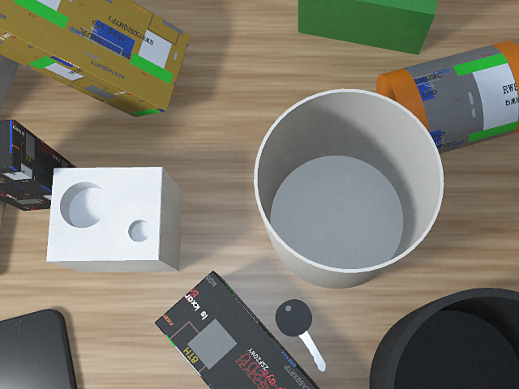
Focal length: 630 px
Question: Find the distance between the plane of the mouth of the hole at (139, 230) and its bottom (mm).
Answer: 8

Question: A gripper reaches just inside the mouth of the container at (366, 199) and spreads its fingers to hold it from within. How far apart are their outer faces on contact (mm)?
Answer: 94

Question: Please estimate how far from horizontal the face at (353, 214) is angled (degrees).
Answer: 0

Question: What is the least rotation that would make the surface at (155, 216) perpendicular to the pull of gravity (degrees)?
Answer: 1

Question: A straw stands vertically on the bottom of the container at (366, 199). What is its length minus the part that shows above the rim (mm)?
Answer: 114

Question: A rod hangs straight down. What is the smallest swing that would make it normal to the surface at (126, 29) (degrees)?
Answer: 43

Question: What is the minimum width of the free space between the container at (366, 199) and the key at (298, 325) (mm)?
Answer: 13

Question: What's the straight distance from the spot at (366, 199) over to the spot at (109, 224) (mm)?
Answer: 172

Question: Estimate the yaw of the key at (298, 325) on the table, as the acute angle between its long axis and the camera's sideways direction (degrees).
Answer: 52

